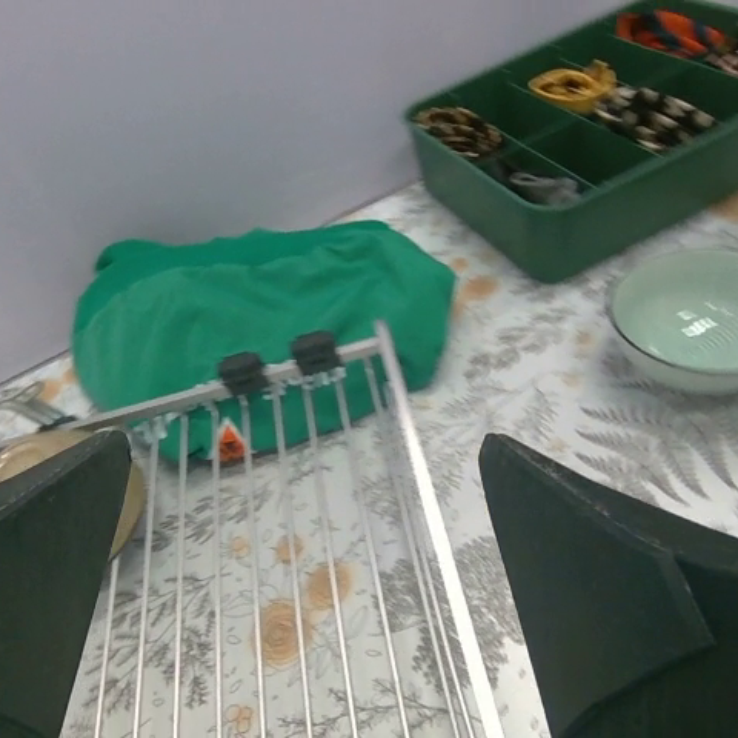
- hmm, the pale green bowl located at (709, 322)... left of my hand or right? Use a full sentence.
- In the photo, the pale green bowl located at (709, 322) is found to the right of the gripper.
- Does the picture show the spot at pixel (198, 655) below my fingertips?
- Yes.
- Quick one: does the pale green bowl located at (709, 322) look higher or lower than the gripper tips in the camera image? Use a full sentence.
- The pale green bowl located at (709, 322) is higher in the camera image.
